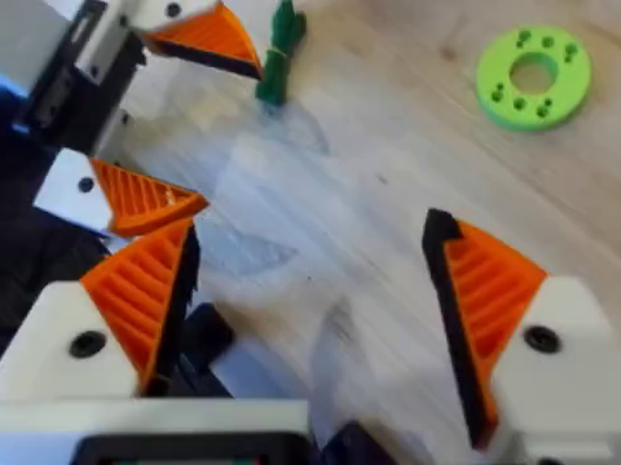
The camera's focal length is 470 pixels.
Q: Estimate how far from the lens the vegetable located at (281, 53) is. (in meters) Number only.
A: 0.484
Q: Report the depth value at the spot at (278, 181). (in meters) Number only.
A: 0.486
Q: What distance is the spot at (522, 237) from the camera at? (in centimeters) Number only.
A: 42.0
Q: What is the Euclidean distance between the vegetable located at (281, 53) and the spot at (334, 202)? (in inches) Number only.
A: 6.5
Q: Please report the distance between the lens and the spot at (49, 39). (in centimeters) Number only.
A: 29.5
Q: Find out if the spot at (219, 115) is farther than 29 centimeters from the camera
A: Yes
